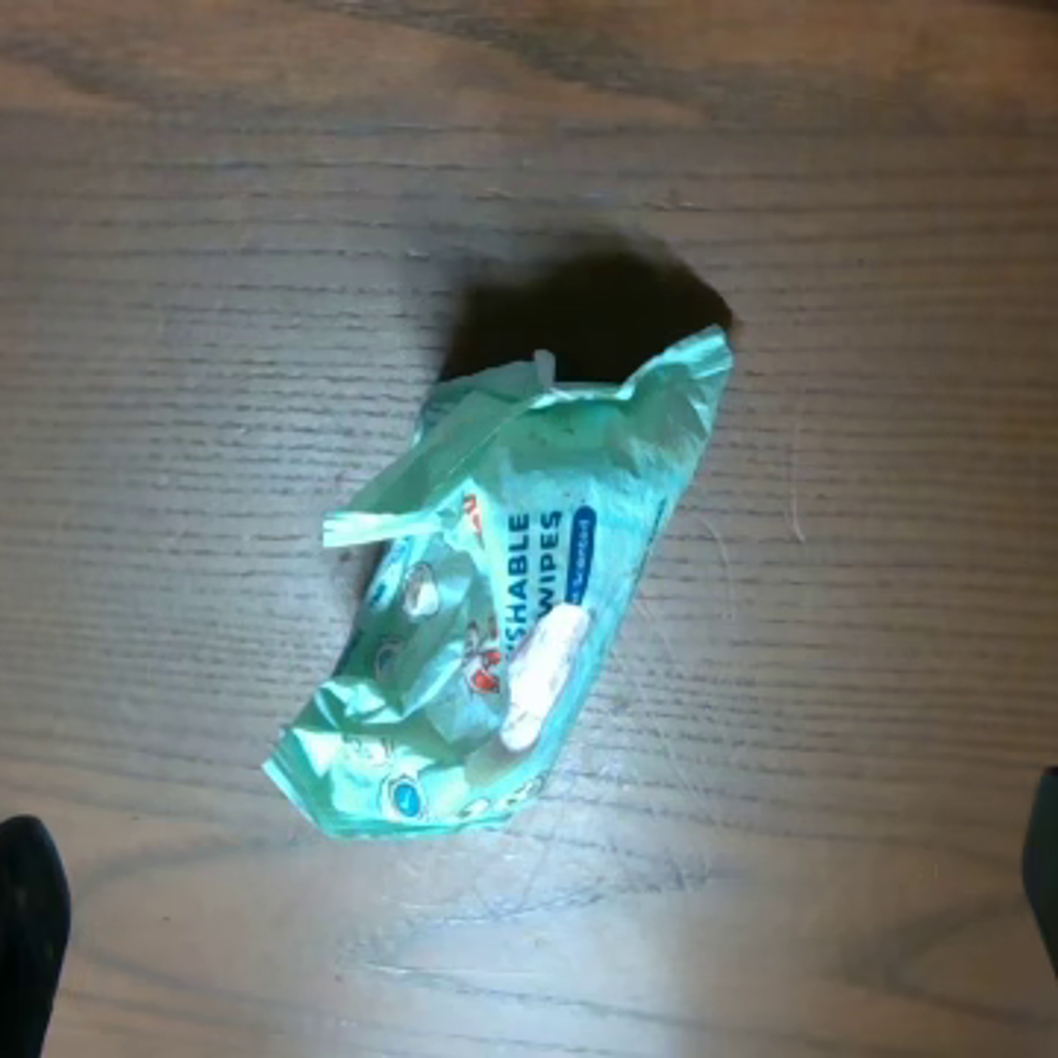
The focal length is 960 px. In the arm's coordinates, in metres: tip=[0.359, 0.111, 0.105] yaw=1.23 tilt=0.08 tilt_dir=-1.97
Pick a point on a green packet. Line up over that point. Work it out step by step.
Green packet: pixel (518, 504)
Spot straight below the gripper: (550, 561)
Gap right in the picture ≈ -0.006 m
Gap up in the picture ≈ 0.010 m
Picture right, in the arm's axes = (cos(yaw), sin(yaw)) = (cos(1.23), sin(1.23)) = (0.334, 0.942)
Picture up, in the arm's axes = (-sin(yaw), cos(yaw)) = (-0.942, 0.334)
Move = gap right × picture right + gap up × picture up = -0.006 × (0.334, 0.942) + 0.010 × (-0.942, 0.334) = (-0.011, -0.002) m
Target = tip + move = (0.359, 0.111) + (-0.011, -0.002) = (0.348, 0.109) m
Length of the move = √((-0.011)² + (-0.002)²) = 0.011 m
Already lined up (within 0.02 m)? 0.011 < 0.02, so yes
